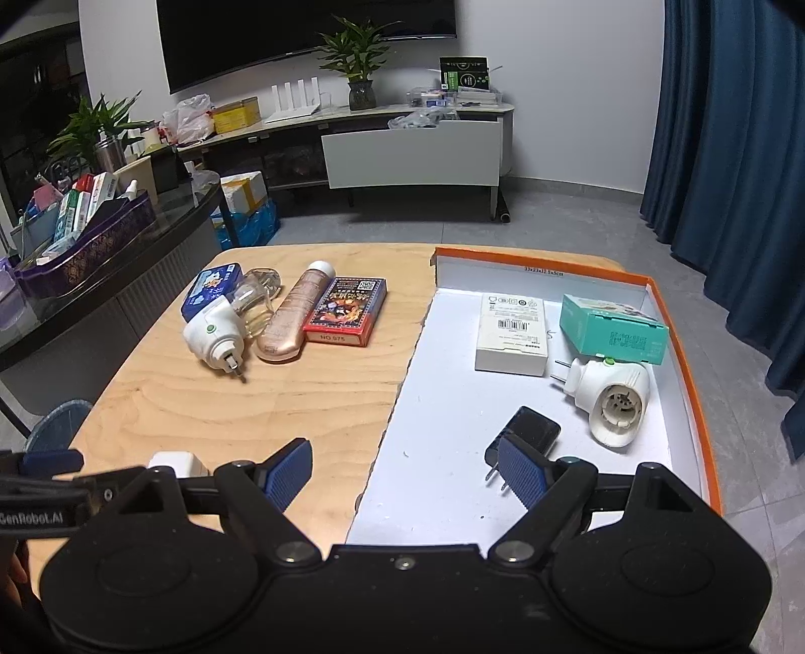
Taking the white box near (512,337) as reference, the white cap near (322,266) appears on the left side in the photo.
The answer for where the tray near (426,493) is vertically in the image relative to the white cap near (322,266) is down.
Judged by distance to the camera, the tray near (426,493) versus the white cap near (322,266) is closer.
